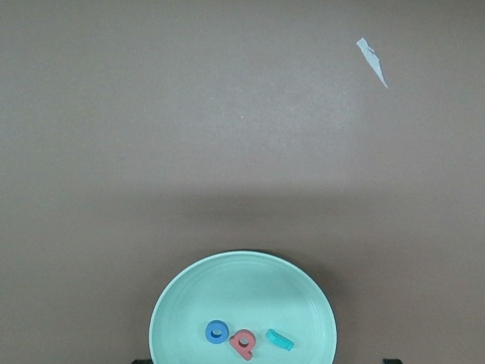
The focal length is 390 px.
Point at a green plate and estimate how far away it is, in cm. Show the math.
Location: (253, 291)
Opposite edges: (149, 337), (336, 337)
Span in the image = 336 − 149 = 187 px
Physical span ≈ 19.7 cm
Depth = focal length × physical span ÷ span in the image = 390 × 19.7 ÷ 187 = 41.1 cm
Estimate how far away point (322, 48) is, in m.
0.383
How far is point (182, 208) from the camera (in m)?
0.405
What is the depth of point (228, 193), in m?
0.404
